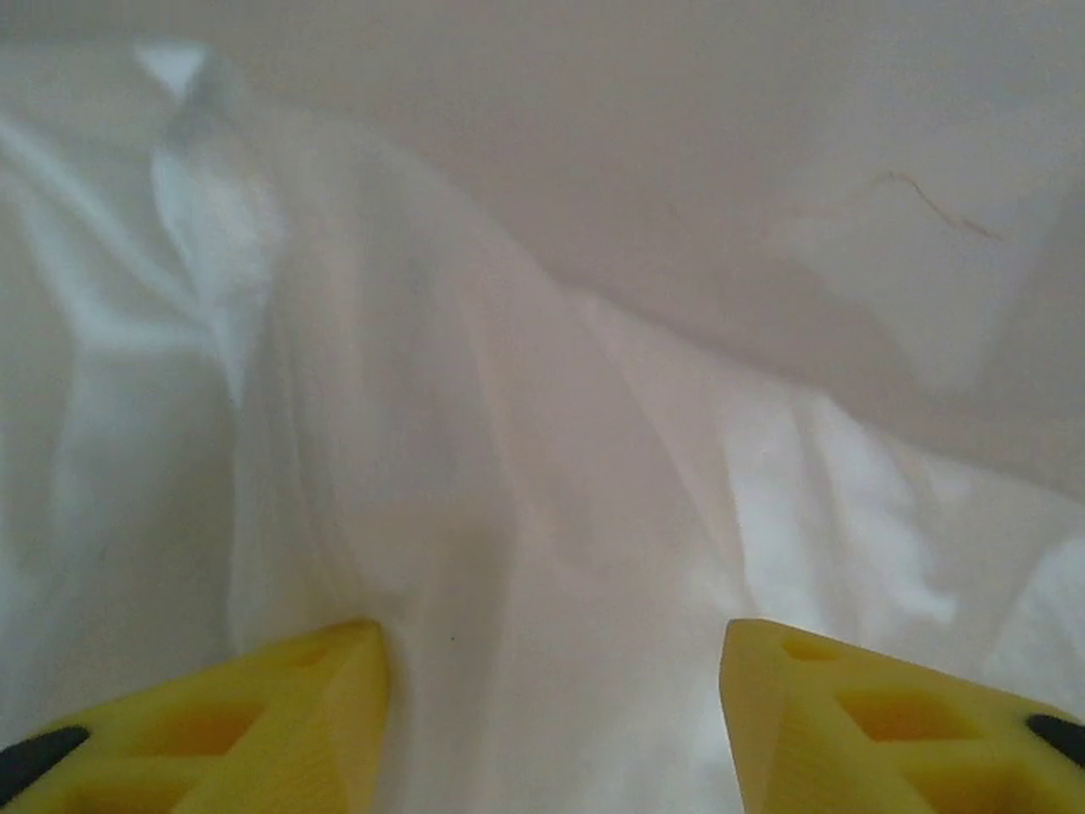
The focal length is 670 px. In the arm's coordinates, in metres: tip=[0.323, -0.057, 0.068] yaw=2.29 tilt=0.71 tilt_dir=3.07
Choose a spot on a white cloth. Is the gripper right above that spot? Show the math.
White cloth: at (302, 399)
Spot straight below the gripper: (461, 602)
Gap right in the image ~ -0.027 m
Gap up in the image ~ 0.037 m
Image right, in the arm's axes = (cos(yaw), sin(yaw)) = (cos(2.29), sin(2.29)) = (-0.659, 0.752)
Image up, in the arm's axes = (-sin(yaw), cos(yaw)) = (-0.752, -0.659)
Move = gap right * image right + gap up * image up = -0.027 * (-0.659, 0.752) + 0.037 * (-0.752, -0.659) = (-0.010, -0.045) m
Target = tip + move = (0.323, -0.057) + (-0.010, -0.045) = (0.313, -0.102) m
Length of the move = sqrt((-0.010)**2 + (-0.045)**2) = 0.046 m
Lined up (within 0.02 m)? 0.046 >= 0.02, so no
